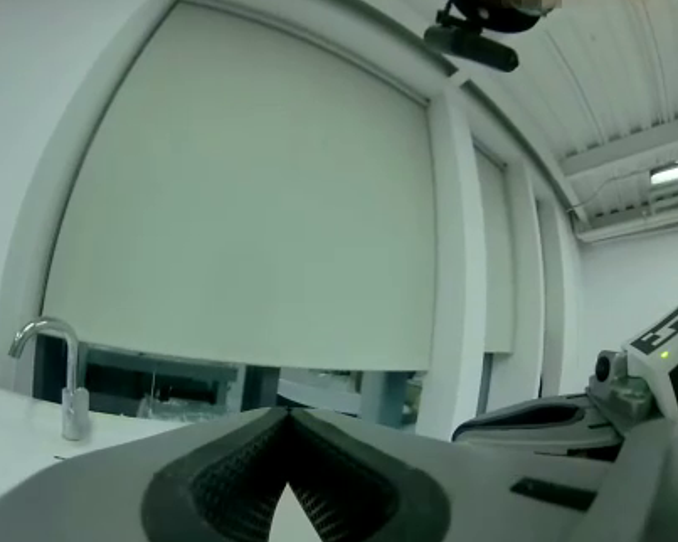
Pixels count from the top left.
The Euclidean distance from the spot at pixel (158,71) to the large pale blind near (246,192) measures 591 millimetres.
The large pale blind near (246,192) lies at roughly 760 millimetres from the camera.
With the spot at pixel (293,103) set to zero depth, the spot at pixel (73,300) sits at -479 millimetres.
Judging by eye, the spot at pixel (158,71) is 637 millimetres from the camera.
